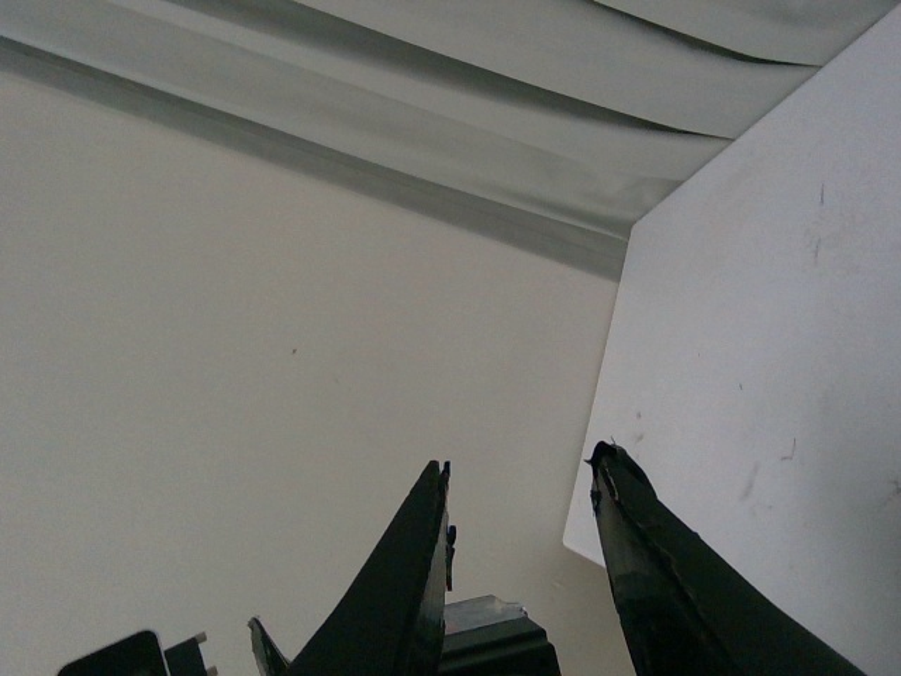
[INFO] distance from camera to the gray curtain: 23 inches
